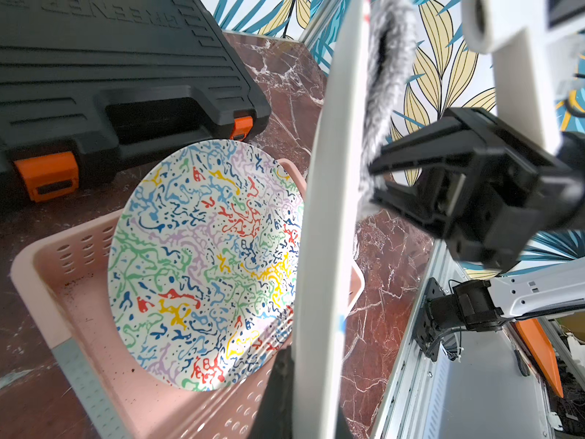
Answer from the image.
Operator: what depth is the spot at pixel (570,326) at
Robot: Around 1.065 m.
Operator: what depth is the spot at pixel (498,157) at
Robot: Around 0.133 m.
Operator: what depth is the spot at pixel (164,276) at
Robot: Around 0.230 m.
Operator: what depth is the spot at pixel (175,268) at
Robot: Around 0.238 m.
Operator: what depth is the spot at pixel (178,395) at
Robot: Around 0.247 m.
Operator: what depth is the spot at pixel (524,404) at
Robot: Around 0.657 m.
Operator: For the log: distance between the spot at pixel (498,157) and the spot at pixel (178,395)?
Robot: approx 0.320 m
